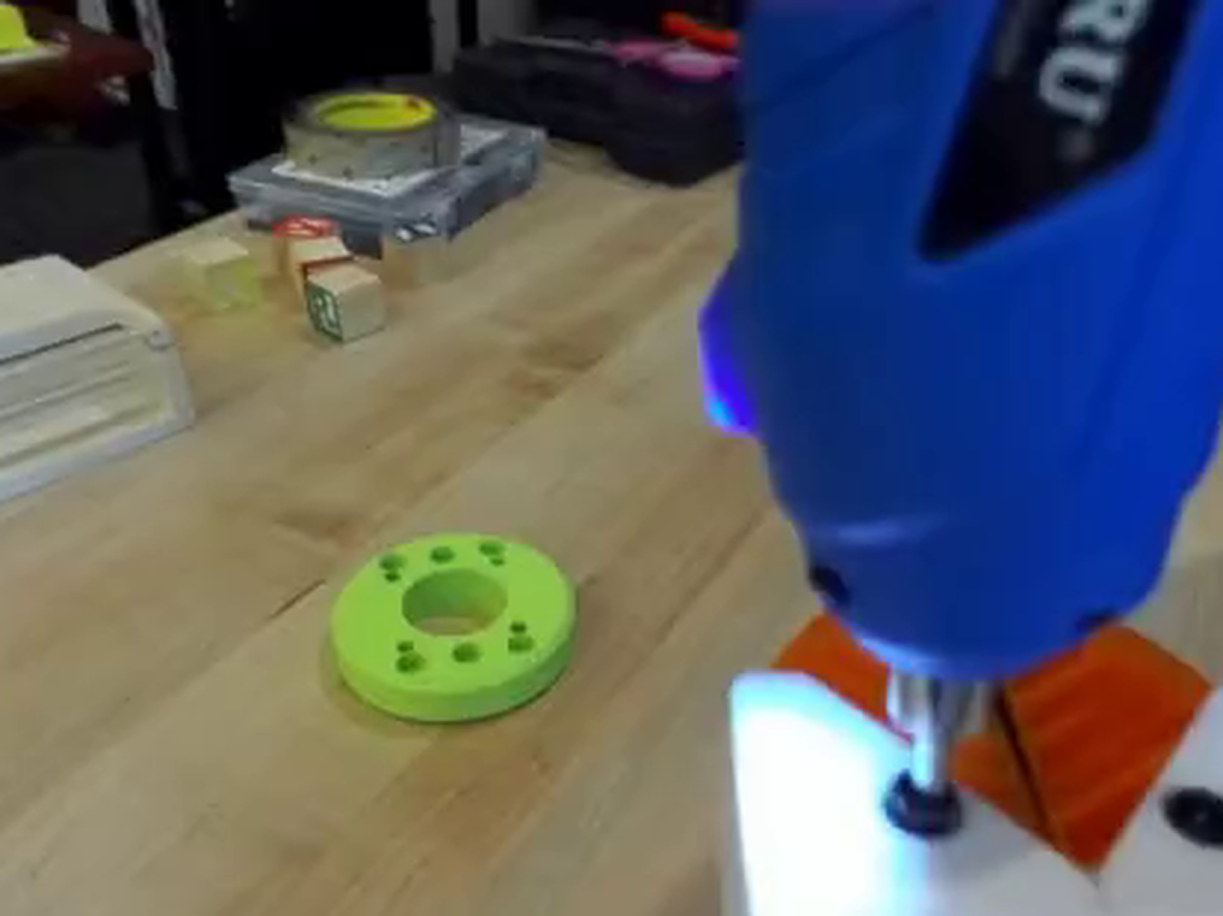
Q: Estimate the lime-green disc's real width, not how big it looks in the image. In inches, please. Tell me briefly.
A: About 3 inches.
